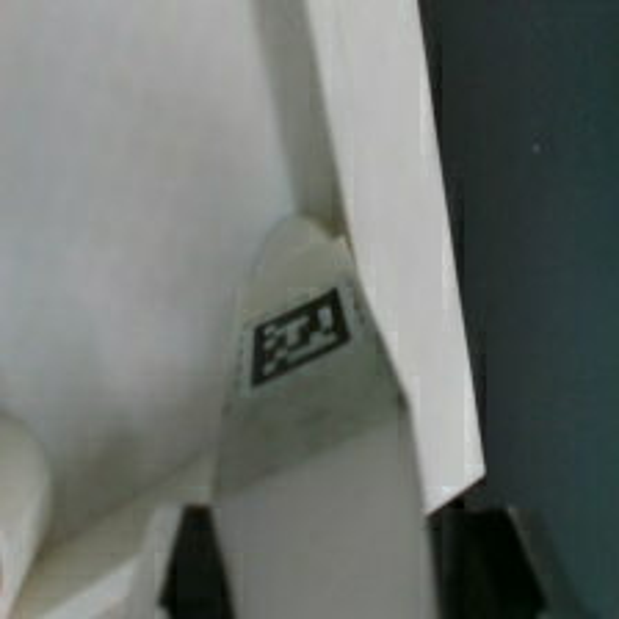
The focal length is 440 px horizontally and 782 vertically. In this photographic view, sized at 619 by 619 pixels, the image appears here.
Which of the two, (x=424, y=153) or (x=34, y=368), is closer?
(x=424, y=153)

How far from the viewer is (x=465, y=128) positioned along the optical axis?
6.00 inches

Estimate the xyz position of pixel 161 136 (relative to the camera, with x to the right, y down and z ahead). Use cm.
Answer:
(-5.0, -3.1, 14.4)

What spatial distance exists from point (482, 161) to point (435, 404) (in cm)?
5.3

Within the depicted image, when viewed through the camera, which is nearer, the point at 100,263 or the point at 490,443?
the point at 100,263

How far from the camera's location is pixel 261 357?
78mm

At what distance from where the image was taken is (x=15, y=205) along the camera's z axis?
0.145 meters

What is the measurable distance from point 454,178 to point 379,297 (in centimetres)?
4.5

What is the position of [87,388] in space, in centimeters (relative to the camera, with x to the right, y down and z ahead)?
(-8.1, 1.7, 15.7)

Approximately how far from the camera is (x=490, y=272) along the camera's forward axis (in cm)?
16.2

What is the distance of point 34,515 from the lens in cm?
15.3

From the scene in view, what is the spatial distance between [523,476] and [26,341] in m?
0.191

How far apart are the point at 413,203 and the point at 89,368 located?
116mm

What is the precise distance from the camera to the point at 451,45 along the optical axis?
147 mm

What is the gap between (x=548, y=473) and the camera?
17.9 cm

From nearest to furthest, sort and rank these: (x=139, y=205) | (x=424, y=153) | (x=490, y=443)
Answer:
1. (x=424, y=153)
2. (x=139, y=205)
3. (x=490, y=443)

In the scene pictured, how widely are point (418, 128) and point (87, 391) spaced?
0.125 m

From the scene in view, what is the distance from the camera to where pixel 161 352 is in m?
0.157

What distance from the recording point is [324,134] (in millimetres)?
146

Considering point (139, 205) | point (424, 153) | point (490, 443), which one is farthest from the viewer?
point (490, 443)

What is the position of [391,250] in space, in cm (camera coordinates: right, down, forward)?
(2.3, -0.9, 13.0)

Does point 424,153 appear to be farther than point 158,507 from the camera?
No

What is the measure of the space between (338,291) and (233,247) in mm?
74
